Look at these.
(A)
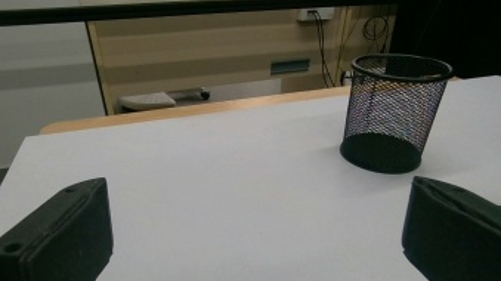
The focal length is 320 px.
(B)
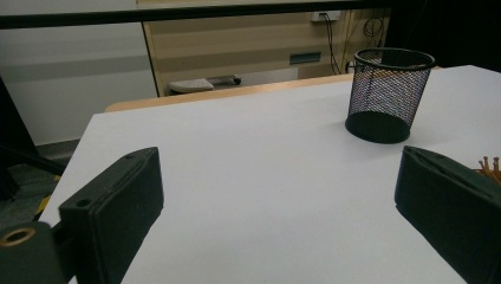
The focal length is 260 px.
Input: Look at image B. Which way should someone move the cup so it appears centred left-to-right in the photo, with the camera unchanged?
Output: Left
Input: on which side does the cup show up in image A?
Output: Right
